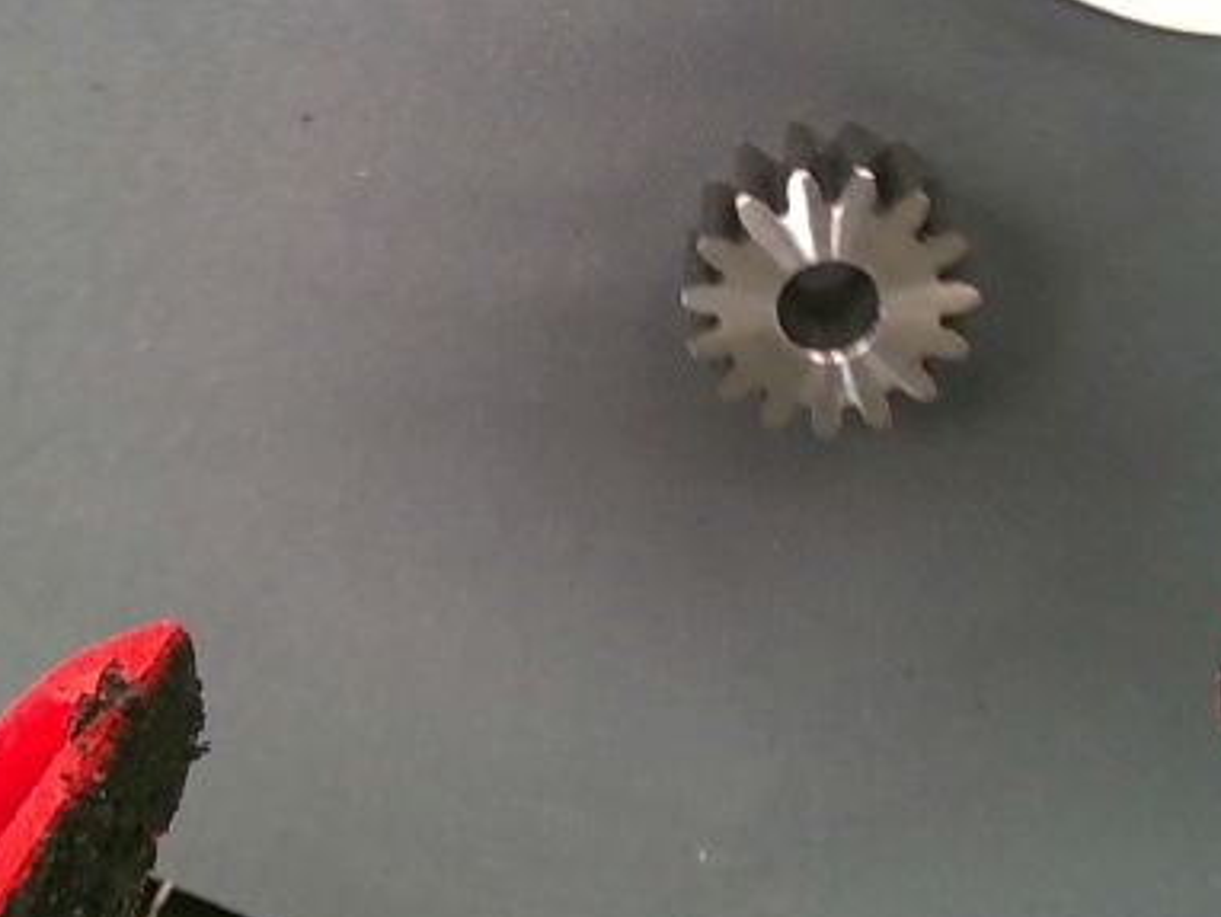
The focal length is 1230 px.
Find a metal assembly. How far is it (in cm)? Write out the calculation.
Position in the image: (819, 295)
Opposite edges: (801, 410), (870, 134)
Size in the image = sqrt((870 - 801)**2 + (410 - 134)**2) = 284 px
Actual size ~ 4.4 cm
Distance from the camera = focal length * actual size / size in the image = 1230 * 4.4 / 284 = 19.1 cm
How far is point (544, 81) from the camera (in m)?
0.19
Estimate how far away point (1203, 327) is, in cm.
19.8
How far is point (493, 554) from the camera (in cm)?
23.0
